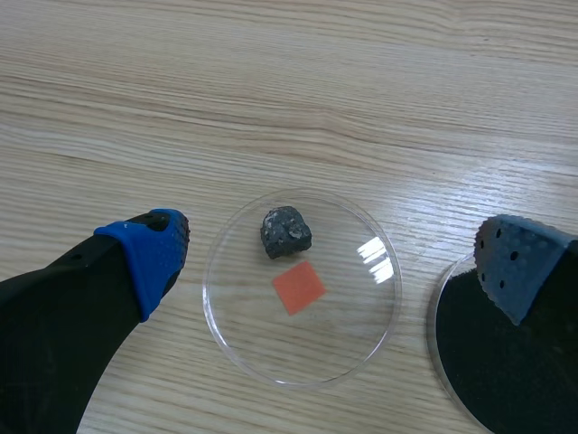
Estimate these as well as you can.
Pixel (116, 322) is 86 mm above the work surface.
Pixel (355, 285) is 0 mm above the work surface.
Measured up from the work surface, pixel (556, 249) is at 97 mm.
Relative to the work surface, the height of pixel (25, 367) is 112 mm.
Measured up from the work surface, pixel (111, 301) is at 90 mm.
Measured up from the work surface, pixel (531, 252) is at 89 mm.
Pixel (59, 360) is 104 mm above the work surface.
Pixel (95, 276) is 97 mm above the work surface.
